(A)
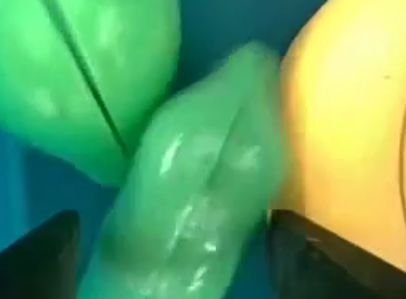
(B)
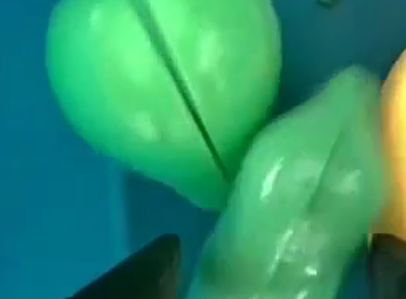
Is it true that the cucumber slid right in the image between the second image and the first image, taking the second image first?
no
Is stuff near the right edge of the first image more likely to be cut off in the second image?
yes
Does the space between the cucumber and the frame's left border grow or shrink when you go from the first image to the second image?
grow
